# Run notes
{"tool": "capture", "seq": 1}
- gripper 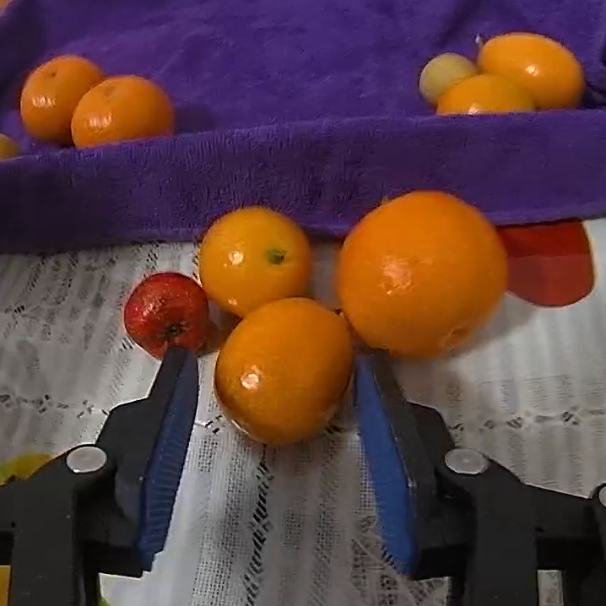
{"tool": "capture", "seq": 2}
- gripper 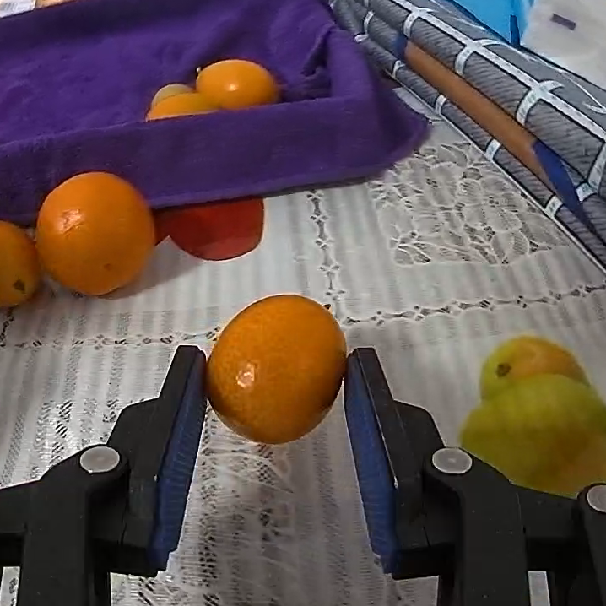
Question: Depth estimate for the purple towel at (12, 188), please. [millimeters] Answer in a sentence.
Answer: The range from the camera to the purple towel at (12, 188) is 200 mm.

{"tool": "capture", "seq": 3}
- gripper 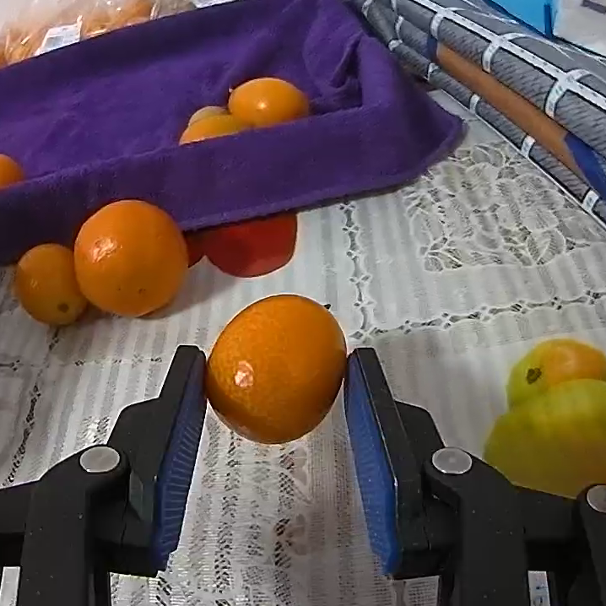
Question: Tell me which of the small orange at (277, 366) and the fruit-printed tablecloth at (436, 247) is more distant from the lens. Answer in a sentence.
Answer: Of the small orange at (277, 366) and the fruit-printed tablecloth at (436, 247), the camera is farther from the fruit-printed tablecloth.

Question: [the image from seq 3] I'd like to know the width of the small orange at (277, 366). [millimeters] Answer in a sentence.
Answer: In reality, the small orange at (277, 366) is 30 mm wide.

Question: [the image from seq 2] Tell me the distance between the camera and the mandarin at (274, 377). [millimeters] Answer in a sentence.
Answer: Relative to the camera, the mandarin at (274, 377) sits at a depth of 105 mm.

